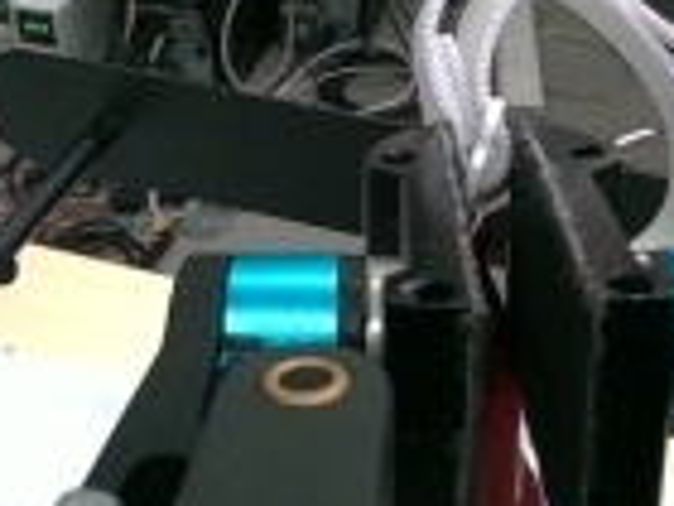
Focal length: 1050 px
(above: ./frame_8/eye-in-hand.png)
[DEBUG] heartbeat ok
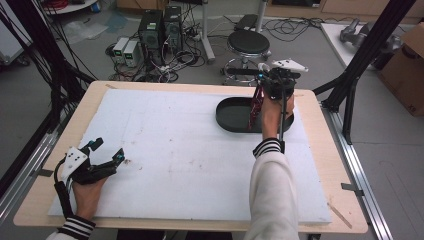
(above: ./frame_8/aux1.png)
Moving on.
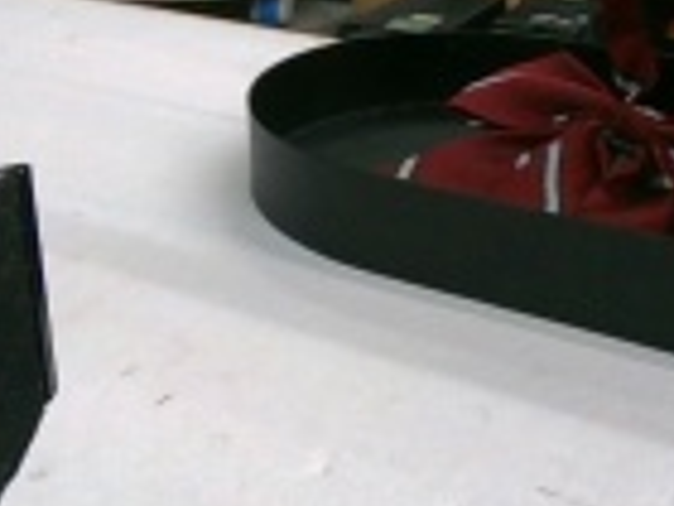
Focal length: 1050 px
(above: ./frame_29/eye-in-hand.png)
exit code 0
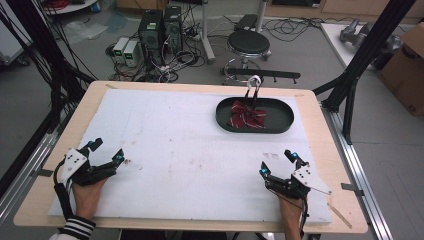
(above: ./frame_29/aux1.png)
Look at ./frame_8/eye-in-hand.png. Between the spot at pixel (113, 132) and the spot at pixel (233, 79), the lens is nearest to the spot at pixel (113, 132).
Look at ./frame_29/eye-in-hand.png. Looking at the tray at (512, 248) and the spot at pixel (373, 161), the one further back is the spot at pixel (373, 161).
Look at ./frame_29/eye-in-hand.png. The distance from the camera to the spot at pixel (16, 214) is 9.5 centimetres.
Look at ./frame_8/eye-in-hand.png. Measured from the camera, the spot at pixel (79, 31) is 165.6 centimetres away.
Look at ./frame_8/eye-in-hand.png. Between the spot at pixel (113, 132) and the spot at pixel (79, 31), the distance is 155.2 centimetres.
